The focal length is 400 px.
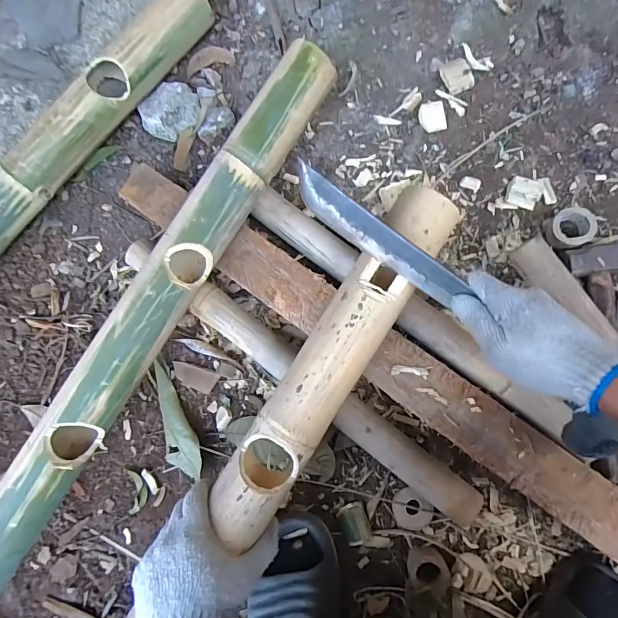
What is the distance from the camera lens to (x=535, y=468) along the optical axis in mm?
432

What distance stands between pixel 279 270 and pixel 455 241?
23.7 cm

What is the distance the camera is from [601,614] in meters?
0.423

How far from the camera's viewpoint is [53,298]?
0.565 m

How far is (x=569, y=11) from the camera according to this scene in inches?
20.02

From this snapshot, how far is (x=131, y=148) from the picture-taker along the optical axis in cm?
58.8

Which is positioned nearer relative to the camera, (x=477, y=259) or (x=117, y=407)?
(x=117, y=407)

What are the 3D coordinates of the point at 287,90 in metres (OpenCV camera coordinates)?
(-0.025, -0.250, 0.451)

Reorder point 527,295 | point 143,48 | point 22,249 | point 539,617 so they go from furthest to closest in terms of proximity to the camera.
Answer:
point 22,249
point 143,48
point 539,617
point 527,295

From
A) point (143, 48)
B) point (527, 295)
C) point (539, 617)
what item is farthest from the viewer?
point (143, 48)

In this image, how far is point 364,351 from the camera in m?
0.413

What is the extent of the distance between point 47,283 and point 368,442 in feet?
1.638

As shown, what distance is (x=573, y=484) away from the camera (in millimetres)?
425

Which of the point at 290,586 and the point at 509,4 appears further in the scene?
the point at 509,4

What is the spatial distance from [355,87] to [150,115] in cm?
28.8

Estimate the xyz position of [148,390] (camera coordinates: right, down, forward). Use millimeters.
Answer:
(-220, 112, 542)

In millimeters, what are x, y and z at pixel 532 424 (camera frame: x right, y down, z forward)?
(250, 129, 443)

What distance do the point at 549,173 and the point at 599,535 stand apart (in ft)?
1.401

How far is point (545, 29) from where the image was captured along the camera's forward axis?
51.8cm

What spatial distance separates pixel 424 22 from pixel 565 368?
1.613ft

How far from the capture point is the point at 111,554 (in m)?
0.524

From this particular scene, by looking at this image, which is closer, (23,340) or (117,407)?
(117,407)

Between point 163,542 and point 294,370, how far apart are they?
205 mm
